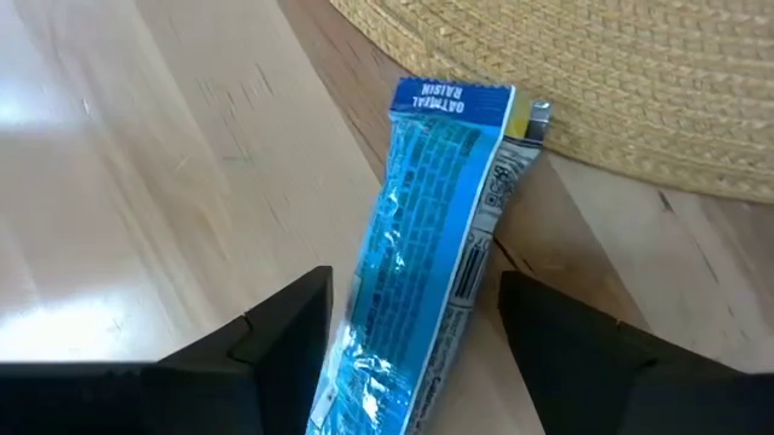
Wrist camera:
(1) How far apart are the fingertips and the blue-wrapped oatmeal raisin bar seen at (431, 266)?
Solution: Roughly 0.8 inches
